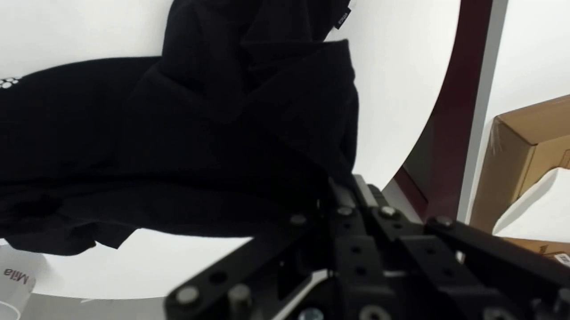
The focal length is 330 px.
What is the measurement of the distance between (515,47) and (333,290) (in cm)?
51.5

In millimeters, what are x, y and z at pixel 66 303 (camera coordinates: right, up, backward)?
(-704, -458, -1048)

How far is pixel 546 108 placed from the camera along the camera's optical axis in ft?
1.683

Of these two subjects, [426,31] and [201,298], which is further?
[426,31]

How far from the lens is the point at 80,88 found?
35.4 centimetres

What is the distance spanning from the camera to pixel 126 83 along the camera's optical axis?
355mm

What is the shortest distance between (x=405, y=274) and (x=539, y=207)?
1.818 ft

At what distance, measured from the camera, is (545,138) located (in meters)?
0.464

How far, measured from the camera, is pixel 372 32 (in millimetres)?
404

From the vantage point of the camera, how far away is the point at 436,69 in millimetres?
452

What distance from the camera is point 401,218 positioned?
125 mm

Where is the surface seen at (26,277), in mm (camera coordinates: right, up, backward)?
(-426, -193, -538)

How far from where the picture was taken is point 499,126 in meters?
0.521

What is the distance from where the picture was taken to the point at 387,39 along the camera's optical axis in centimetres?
41.4

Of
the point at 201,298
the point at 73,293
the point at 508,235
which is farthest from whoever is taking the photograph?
the point at 73,293

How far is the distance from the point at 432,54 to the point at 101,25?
1.325ft

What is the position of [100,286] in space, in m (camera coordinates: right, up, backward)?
(-0.370, -0.251, -0.653)

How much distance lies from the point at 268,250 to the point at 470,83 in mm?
547

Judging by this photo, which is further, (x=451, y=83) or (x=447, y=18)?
(x=451, y=83)

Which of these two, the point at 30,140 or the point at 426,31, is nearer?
the point at 30,140

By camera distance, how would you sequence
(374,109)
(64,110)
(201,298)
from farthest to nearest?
(374,109)
(64,110)
(201,298)

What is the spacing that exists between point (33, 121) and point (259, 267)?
374mm

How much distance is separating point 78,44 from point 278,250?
1.246 feet
